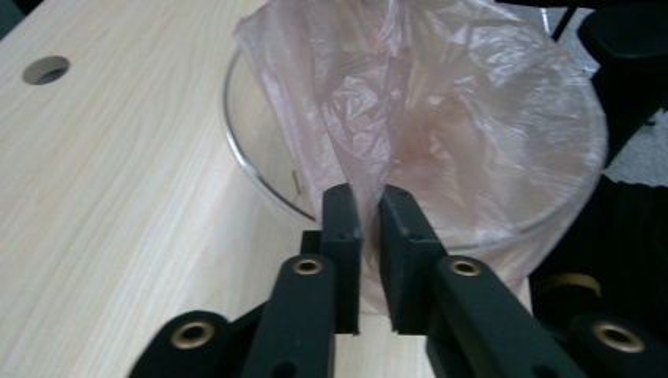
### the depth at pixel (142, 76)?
About 0.387 m from the camera.

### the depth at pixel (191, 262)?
About 0.276 m from the camera.

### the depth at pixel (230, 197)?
About 0.306 m from the camera.

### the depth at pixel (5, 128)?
About 0.349 m from the camera.

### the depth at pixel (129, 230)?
About 0.290 m from the camera.

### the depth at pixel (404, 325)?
About 0.082 m from the camera.

